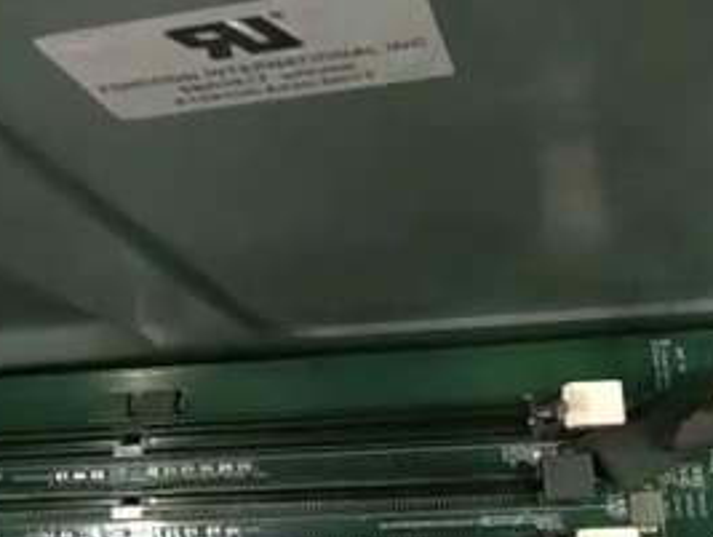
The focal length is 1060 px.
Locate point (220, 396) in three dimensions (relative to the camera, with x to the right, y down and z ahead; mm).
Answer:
(-24, 22, 186)

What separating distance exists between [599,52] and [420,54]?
0.01 metres

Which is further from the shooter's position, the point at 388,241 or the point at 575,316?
the point at 575,316

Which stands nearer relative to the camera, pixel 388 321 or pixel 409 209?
pixel 409 209

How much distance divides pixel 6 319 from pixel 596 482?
0.09m

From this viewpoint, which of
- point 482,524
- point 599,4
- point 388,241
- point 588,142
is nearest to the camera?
point 599,4

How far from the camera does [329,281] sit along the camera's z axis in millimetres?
147

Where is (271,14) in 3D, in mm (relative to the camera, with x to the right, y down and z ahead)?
(-6, -19, 76)

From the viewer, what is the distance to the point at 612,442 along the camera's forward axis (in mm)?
154

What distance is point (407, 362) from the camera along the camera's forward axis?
181mm

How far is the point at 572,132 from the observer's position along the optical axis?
99 millimetres

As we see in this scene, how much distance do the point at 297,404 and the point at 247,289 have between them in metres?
0.04

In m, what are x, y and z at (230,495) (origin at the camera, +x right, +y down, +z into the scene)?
(-0.021, 0.038, 0.182)

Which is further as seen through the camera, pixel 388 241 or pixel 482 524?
pixel 482 524

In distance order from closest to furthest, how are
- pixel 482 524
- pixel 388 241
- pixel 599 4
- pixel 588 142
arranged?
1. pixel 599 4
2. pixel 588 142
3. pixel 388 241
4. pixel 482 524

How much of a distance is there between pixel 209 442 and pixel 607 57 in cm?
12.0

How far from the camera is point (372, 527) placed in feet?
0.57

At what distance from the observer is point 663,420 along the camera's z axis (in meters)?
0.15

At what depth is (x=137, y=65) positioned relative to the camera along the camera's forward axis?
0.08 meters

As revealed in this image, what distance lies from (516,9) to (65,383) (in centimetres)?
13.9

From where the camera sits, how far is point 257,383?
0.608ft

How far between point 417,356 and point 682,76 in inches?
3.89

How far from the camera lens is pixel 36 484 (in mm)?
188
